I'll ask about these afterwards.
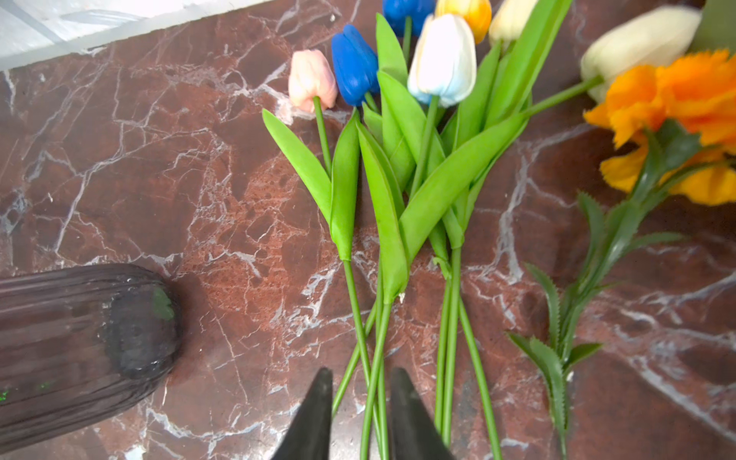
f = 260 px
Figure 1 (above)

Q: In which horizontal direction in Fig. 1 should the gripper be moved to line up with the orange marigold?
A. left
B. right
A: B
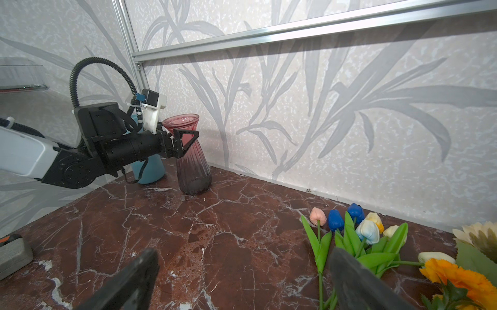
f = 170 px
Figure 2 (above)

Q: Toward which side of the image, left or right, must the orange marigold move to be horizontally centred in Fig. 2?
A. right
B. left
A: B
